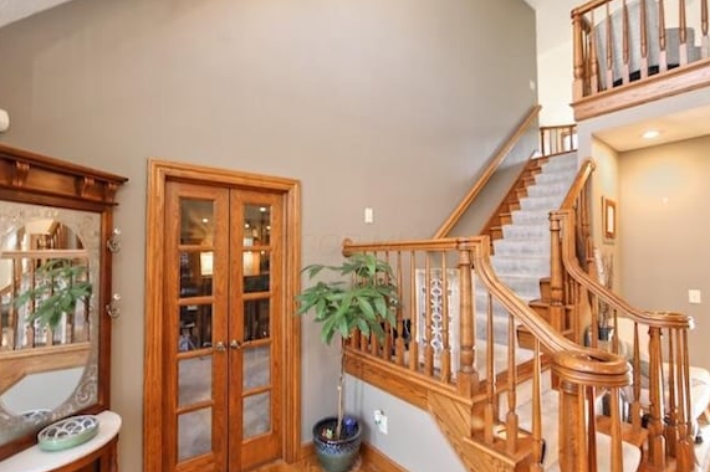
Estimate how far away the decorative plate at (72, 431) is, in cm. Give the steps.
Endpoints: (37, 443), (99, 422)
True size ~ 27.9 cm
Apparent size = sqrt((99 - 37)**2 + (443 - 422)**2) = 65 px
Focal length ~ 340 px
Depth = focal length * true size / apparent size = 340 * 27.9 / 65 = 145.9 cm
